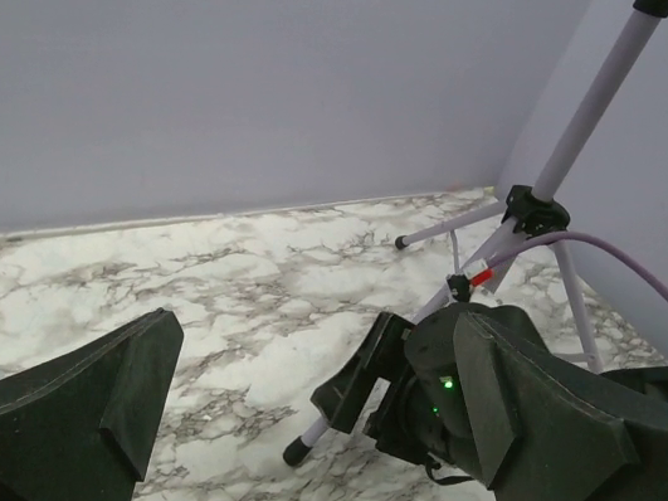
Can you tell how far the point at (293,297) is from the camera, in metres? 0.636
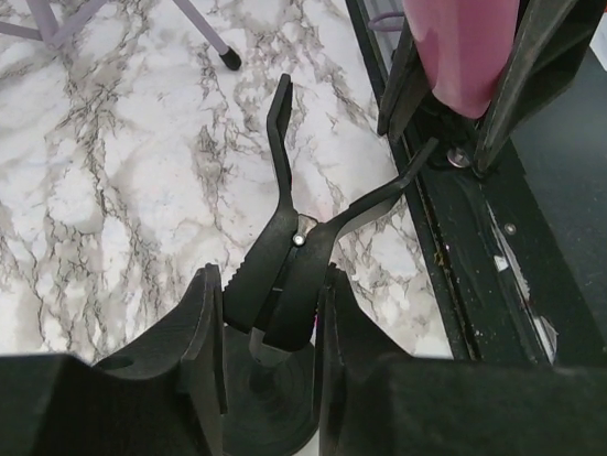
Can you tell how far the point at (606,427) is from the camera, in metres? 0.031
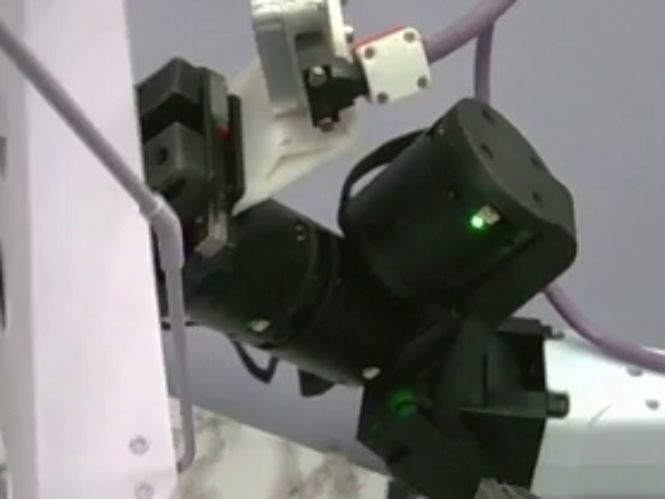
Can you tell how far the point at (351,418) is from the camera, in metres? 0.837
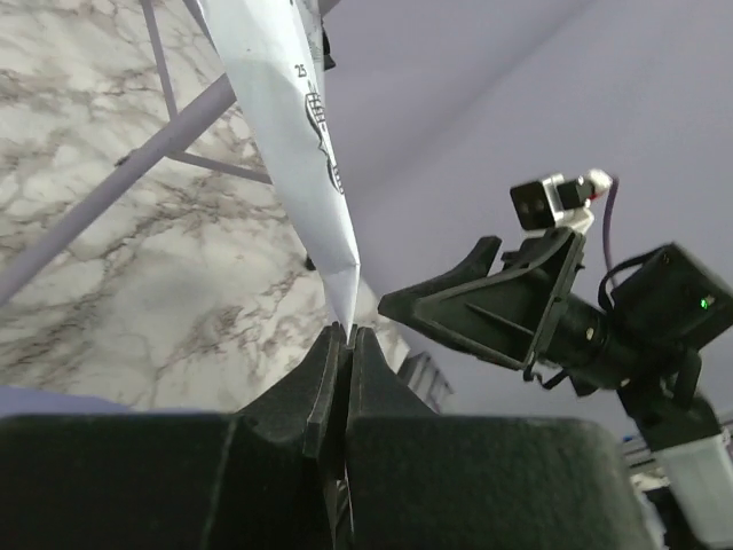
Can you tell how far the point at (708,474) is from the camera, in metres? 0.363
